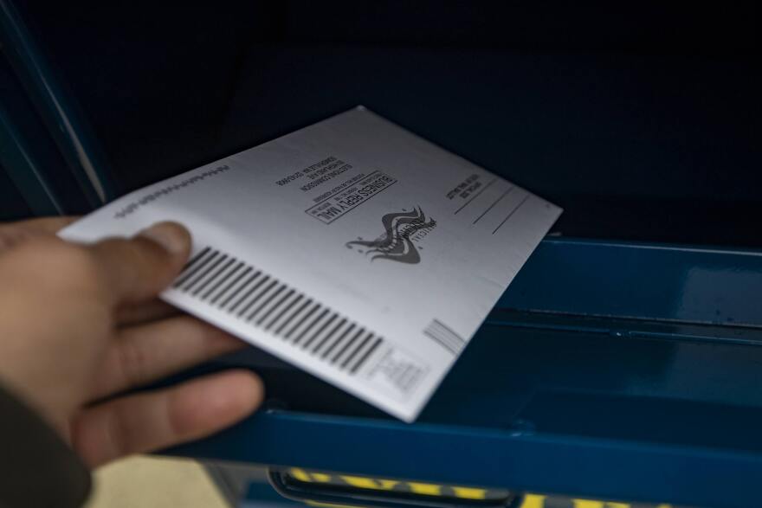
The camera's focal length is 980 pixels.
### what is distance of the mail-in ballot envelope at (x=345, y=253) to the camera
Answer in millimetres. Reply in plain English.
The mail-in ballot envelope at (x=345, y=253) appears at a camera distance of 368 millimeters.

